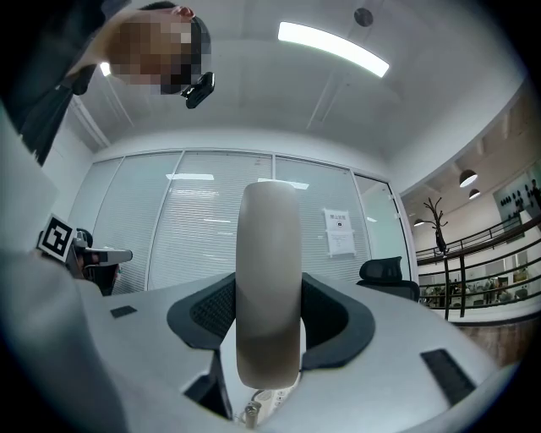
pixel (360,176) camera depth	1.613 m
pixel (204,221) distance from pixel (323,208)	1.126 m
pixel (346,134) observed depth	1.880 m
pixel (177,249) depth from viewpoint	0.903 m
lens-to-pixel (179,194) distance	1.081 m
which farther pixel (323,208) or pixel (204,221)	pixel (323,208)
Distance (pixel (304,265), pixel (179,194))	1.323 m
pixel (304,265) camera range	1.017 m
